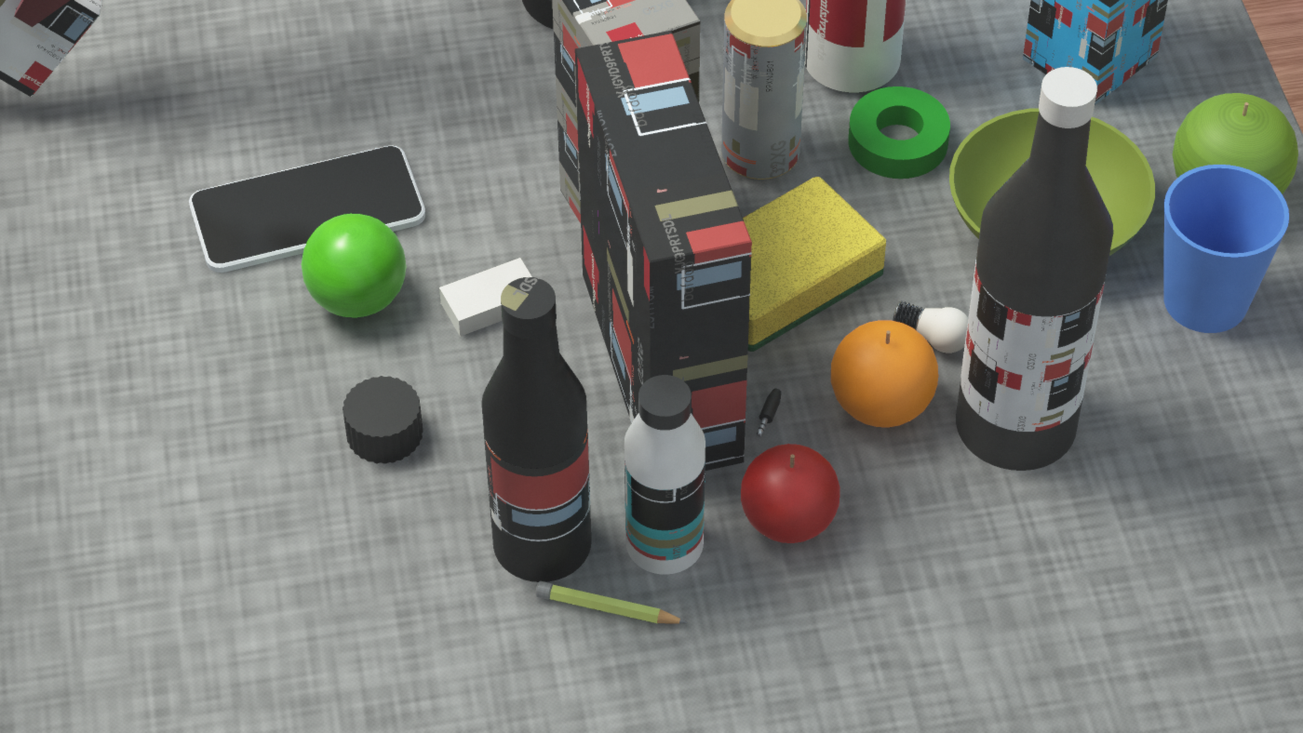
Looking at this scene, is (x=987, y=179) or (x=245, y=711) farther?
(x=987, y=179)

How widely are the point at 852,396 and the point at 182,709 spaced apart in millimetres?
446

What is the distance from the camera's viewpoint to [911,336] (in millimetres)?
1764

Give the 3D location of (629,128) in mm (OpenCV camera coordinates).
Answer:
(-13, -138, 1666)

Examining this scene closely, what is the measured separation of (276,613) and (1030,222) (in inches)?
19.78

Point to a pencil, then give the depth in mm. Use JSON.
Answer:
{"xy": [604, 604], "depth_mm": 1700}

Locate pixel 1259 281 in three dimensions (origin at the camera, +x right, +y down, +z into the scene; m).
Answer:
(0.384, -0.054, 1.808)

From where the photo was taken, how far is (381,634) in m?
1.698

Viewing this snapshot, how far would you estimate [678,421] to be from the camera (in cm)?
162.3

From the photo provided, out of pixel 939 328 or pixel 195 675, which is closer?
pixel 195 675

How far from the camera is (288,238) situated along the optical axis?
6.173 feet

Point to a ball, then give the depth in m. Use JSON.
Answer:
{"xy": [354, 265], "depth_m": 1.801}

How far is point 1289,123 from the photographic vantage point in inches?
73.67

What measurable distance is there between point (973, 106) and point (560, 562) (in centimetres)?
47.8

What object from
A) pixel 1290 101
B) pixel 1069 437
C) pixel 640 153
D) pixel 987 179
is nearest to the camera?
pixel 640 153

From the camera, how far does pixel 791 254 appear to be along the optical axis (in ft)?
6.026

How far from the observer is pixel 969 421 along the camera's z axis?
69.45 inches

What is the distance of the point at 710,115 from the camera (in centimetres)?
196.1

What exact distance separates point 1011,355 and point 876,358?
97 millimetres
